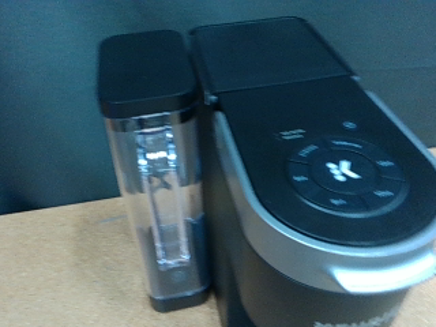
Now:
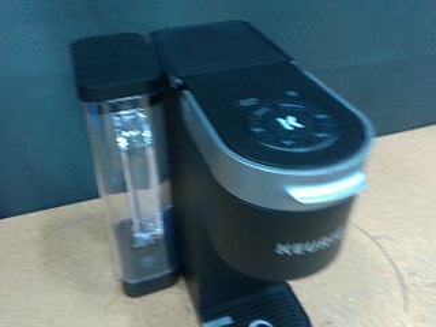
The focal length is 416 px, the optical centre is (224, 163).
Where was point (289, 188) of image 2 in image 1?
[333, 269]
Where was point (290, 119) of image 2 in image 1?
[344, 165]
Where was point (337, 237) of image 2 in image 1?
[391, 315]
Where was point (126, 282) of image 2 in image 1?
[152, 297]
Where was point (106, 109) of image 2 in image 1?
[131, 126]
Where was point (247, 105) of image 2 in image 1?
[290, 139]
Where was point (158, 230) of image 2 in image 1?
[184, 258]
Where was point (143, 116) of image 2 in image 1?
[171, 136]
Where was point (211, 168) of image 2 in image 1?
[240, 217]
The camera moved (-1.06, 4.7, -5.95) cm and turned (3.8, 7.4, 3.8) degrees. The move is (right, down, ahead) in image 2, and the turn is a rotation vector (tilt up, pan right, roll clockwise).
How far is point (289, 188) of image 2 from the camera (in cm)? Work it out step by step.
Match in image 1: (333, 269)
Lens distortion: small
With the camera's turn undone = (333, 269) rotated by (-3.8, -7.4, -3.8) degrees = (286, 290)
Parallax in y = 290 - 188 = 102 px
Pixels from centre = 290 - 163 = 127 px
Depth = (focal length × move down - pixels from centre × move ahead) / parallax = (416 × 4.7 - 127 × (-5.95)) / 102 = (1955.2 - (-755.65)) / 102 = 2710.85 / 102 = 26.6 cm
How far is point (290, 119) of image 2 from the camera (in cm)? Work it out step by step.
Match in image 1: (344, 165)
Lens distortion: small
With the camera's turn undone = (344, 165) rotated by (-3.8, -7.4, -3.8) degrees = (289, 186)
Parallax in y = 186 - 119 = 67 px
Pixels from centre = 186 - 163 = 23 px
Depth = (focal length × move down - pixels from centre × move ahead) / parallax = (416 × 4.7 - 23 × (-5.95)) / 67 = (1955.2 - (-136.85)) / 67 = 2092.05 / 67 = 31.2 cm
